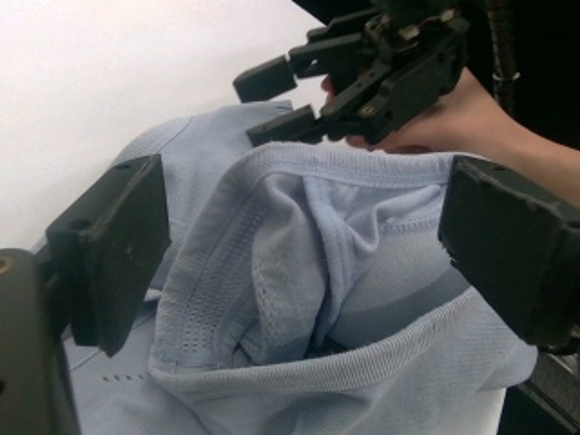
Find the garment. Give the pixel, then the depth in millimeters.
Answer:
(303, 252), 163 millimeters

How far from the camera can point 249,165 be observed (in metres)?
0.15

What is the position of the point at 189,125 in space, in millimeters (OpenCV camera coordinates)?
(-57, -52, 220)

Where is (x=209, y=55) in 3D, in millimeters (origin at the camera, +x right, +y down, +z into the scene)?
(-80, -160, 384)

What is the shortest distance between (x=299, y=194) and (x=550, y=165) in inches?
7.28

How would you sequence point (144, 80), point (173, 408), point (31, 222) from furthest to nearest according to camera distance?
point (144, 80), point (31, 222), point (173, 408)

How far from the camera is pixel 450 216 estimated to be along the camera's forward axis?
10.7 cm

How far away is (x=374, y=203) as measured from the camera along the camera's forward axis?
171mm

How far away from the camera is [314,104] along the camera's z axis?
402 millimetres

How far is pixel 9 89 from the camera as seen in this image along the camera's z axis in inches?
10.16

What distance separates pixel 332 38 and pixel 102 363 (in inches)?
9.31

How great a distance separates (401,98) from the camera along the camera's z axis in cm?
21.4

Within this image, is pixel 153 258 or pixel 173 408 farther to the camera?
pixel 173 408

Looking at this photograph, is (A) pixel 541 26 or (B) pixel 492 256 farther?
(A) pixel 541 26

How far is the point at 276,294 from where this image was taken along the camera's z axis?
0.17 m

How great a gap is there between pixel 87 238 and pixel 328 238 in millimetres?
105

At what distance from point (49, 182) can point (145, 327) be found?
0.350ft

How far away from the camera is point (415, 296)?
182mm
